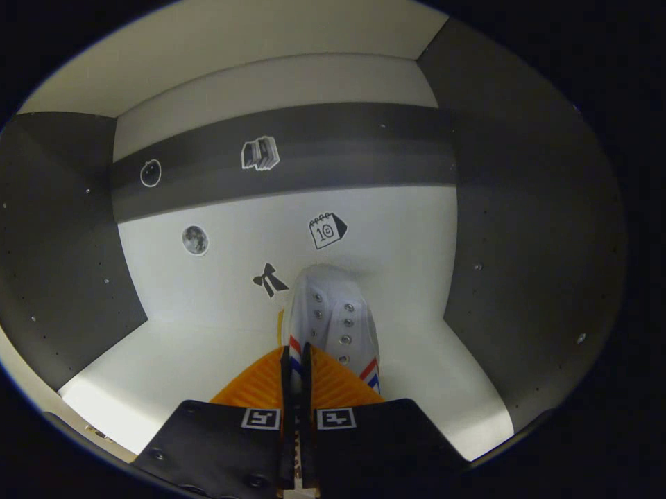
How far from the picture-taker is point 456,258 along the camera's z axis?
25.6cm

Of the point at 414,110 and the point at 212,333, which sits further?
the point at 212,333

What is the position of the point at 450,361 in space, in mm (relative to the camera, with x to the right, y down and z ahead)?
(138, 137, 193)

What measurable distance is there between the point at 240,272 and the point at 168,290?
0.440 feet

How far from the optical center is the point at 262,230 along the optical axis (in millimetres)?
241

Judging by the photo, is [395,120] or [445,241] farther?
[445,241]

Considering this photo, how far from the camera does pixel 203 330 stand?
268 millimetres

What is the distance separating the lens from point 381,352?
0.230 meters

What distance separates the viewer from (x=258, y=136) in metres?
0.213

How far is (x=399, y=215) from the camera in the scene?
0.800 ft

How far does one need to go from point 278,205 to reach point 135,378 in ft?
0.982

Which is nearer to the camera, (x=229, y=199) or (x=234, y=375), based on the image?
(x=234, y=375)

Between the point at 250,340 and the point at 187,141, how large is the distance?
12.34 inches

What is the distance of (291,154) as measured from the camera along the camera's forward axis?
0.726 ft

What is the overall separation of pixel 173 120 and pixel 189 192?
13.1cm

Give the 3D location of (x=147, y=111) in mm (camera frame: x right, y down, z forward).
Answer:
(-267, -250, 181)

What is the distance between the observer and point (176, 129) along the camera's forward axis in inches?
7.82

